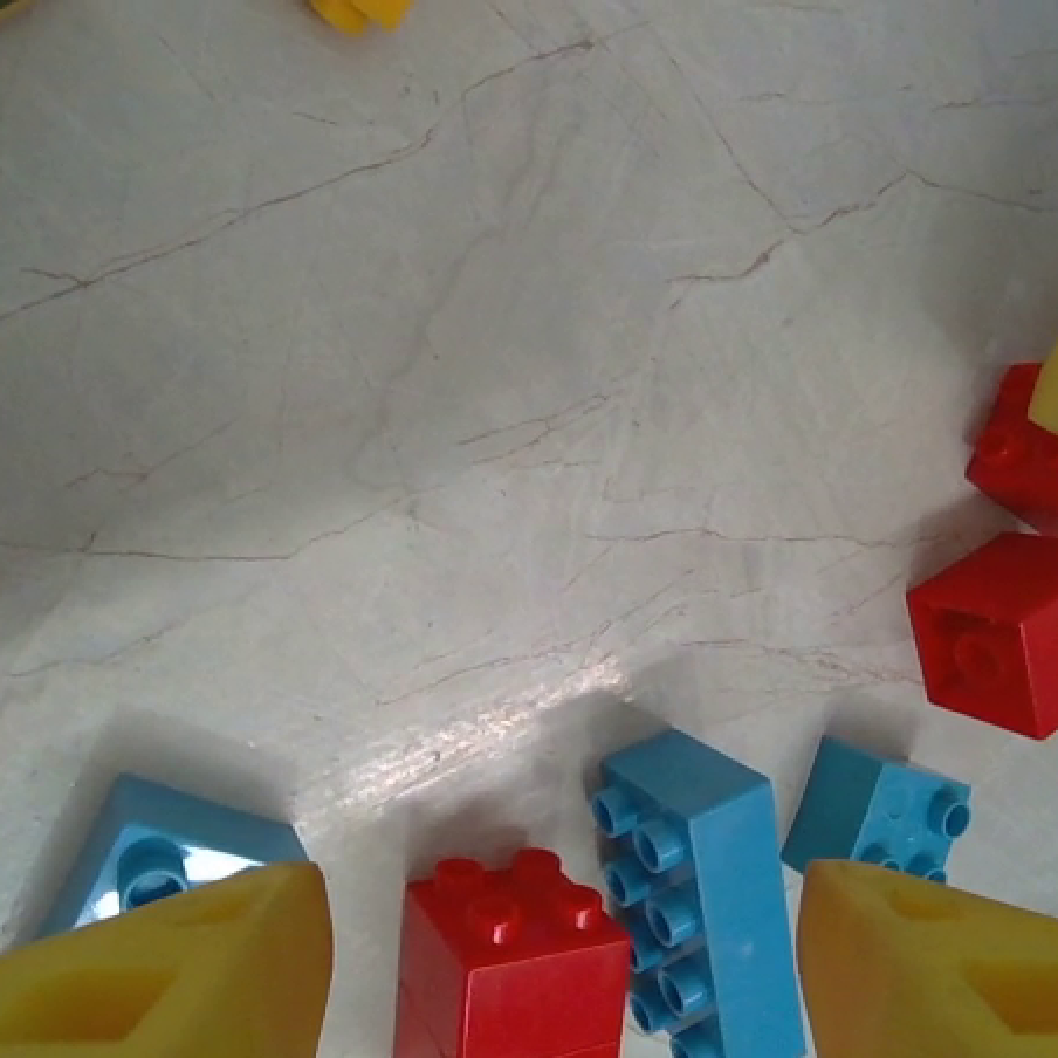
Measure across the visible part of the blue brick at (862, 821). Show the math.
Actual span ≈ 3.6 cm
Edges: (802, 800), (948, 851)
Apparent span = √((948 - 802)² + (851 - 800)²) = 155 px
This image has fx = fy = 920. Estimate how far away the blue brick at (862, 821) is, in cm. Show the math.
Depth = focal length × actual span / apparent span = 920 × 3.6 / 155 = 21.4 cm
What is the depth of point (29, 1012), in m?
0.067
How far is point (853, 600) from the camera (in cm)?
21.5
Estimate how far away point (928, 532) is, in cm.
22.2
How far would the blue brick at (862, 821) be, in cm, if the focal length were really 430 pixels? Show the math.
Depth = focal length × actual span / apparent span = 430 × 3.6 / 155 = 10.0 cm
